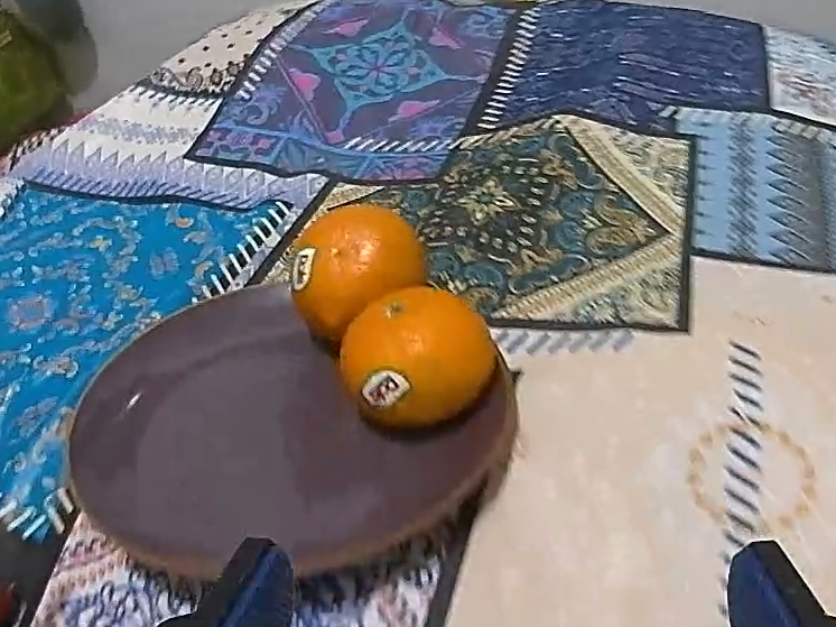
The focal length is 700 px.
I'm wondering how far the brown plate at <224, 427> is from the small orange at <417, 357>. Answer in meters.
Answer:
0.097
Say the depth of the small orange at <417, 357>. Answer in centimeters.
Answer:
26.1
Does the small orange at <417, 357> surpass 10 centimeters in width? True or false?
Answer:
false
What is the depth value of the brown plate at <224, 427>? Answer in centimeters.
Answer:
28.5
